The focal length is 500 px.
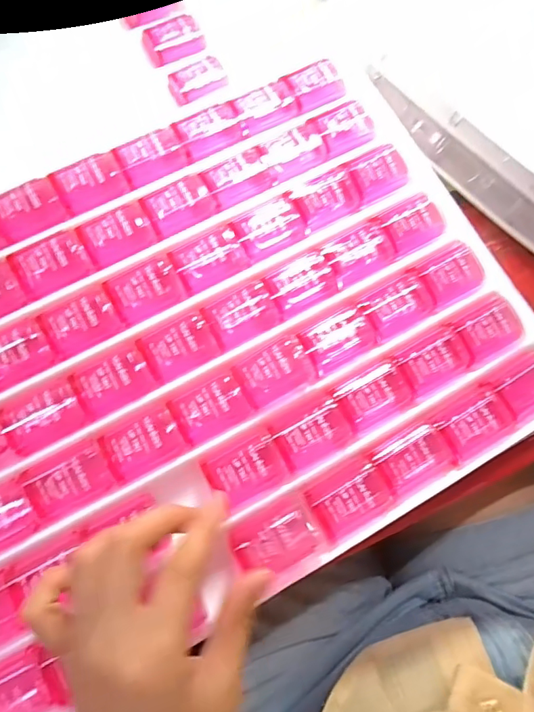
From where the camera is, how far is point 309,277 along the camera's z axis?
0.305 metres

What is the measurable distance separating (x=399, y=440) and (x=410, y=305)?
0.083 meters

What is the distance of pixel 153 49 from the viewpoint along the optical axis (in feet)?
1.288

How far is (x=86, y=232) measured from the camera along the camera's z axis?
30.6 centimetres

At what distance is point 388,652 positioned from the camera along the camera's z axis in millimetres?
309

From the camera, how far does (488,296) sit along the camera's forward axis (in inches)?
12.44

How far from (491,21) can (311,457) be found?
334 mm

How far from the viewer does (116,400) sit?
284 millimetres

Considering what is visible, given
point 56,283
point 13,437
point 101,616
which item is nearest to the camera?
point 101,616

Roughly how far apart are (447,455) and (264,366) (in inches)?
4.61

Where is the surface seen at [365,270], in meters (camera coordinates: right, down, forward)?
(0.062, -0.054, 0.312)

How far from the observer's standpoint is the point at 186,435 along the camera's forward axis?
0.280 m

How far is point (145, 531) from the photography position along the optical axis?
0.223 m

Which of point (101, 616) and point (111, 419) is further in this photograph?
point (111, 419)

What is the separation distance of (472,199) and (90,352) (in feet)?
0.957

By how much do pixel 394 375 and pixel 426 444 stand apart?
0.142 ft

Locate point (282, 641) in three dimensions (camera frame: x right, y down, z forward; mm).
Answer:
(11, 201, 349)

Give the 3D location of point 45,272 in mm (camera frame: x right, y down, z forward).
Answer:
(-134, -51, 303)

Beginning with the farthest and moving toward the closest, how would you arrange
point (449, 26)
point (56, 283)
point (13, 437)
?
point (449, 26) → point (56, 283) → point (13, 437)

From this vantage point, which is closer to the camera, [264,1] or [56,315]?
[56,315]

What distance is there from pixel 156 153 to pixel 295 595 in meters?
0.319

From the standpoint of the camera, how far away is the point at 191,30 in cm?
39.2

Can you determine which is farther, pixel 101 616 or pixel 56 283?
pixel 56 283
